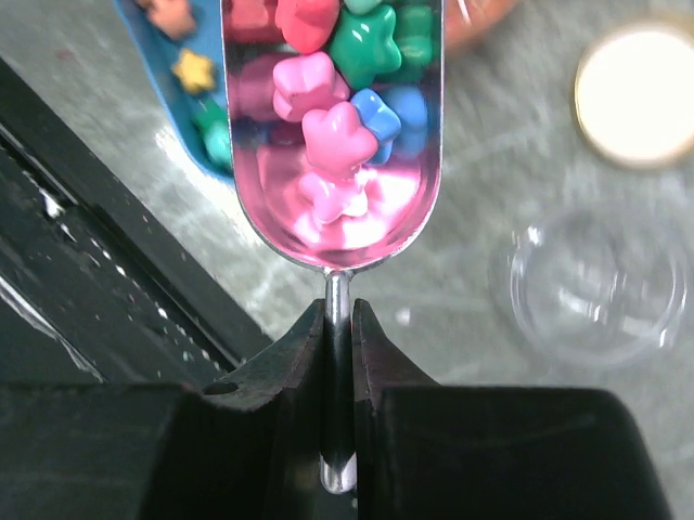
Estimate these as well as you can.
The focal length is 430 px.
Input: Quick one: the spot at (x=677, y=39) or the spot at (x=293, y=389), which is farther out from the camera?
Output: Between the spot at (x=677, y=39) and the spot at (x=293, y=389), the one that lies farther from the camera is the spot at (x=677, y=39).
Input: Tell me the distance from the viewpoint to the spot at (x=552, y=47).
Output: Along the camera's viewing axis, the spot at (x=552, y=47) is 0.251 m out.
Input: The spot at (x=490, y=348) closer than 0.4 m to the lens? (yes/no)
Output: Yes.
